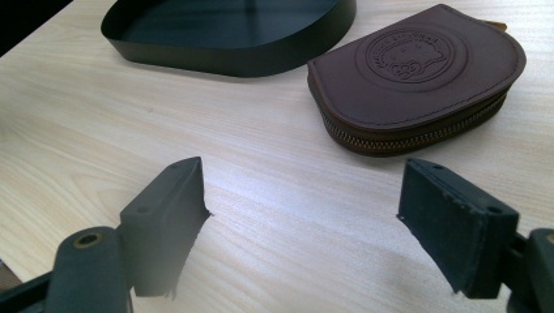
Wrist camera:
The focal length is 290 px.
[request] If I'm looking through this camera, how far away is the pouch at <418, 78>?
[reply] 15.4 cm
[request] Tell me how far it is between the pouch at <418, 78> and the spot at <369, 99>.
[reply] 3.0 cm
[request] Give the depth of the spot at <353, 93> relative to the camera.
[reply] 15.9 cm
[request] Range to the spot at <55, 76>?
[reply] 35.1 cm
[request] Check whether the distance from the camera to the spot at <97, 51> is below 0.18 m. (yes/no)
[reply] no
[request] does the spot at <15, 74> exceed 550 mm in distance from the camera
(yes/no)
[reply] no
